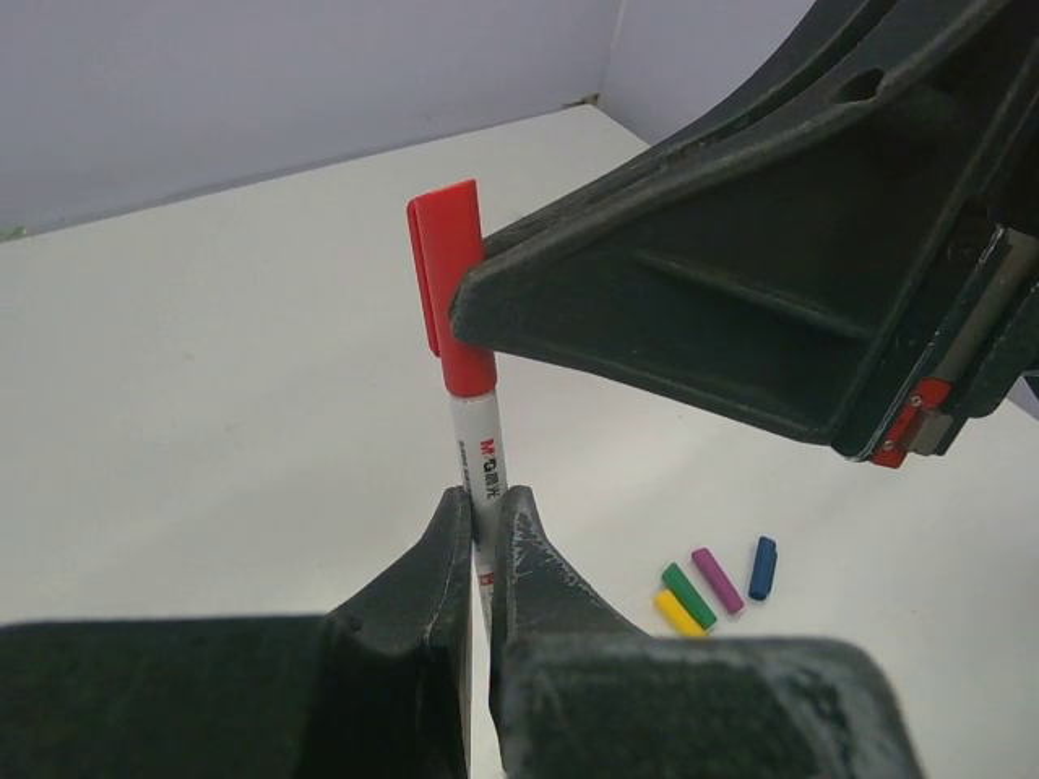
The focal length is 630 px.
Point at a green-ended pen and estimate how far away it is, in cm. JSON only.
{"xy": [676, 580], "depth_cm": 37.8}
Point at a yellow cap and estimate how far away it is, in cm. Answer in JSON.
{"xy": [676, 615], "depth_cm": 36.4}
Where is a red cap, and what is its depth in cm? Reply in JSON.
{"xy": [445, 215], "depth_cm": 11.6}
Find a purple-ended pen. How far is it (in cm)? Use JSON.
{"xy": [705, 560], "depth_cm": 39.1}
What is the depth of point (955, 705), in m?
0.367
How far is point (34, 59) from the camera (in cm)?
44.5
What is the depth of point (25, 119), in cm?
46.3
